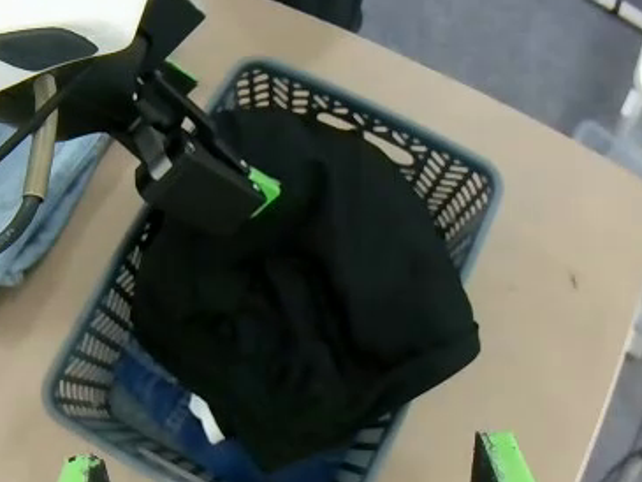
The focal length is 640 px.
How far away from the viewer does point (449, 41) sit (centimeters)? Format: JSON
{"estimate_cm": 172.9}

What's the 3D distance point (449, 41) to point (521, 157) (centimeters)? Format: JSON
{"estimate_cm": 123.4}

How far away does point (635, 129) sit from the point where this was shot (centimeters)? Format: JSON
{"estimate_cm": 154.8}

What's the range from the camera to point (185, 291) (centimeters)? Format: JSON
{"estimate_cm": 37.4}

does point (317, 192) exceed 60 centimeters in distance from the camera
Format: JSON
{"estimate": false}

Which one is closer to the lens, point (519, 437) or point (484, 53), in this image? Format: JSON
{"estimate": "point (519, 437)"}

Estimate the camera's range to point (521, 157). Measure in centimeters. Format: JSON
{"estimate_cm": 60.6}

